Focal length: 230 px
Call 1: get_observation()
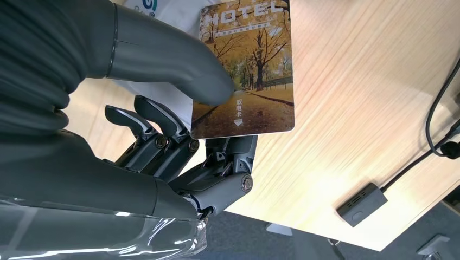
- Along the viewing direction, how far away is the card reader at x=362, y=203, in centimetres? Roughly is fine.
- Approx. 39 cm.
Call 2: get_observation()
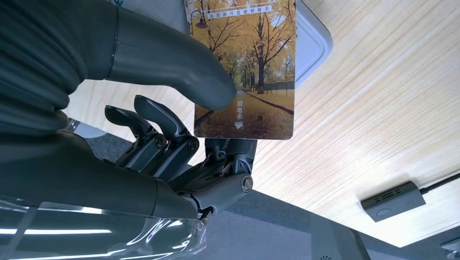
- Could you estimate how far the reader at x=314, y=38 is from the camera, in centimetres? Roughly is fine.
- Approx. 17 cm.
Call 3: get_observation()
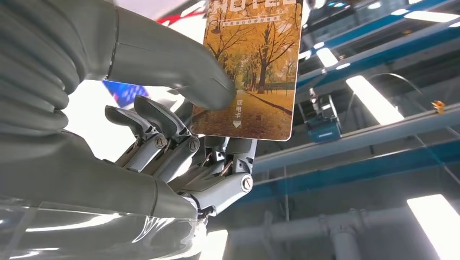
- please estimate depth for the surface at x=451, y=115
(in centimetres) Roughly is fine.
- Approx. 193 cm.
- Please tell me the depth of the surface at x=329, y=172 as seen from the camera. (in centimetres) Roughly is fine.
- Approx. 194 cm.
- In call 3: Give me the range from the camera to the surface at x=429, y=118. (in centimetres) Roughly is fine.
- Approx. 198 cm.
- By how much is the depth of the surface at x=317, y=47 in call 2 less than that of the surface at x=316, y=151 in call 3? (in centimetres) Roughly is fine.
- 214 cm.
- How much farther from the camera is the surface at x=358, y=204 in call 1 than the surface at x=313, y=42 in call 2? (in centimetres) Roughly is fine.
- 21 cm.
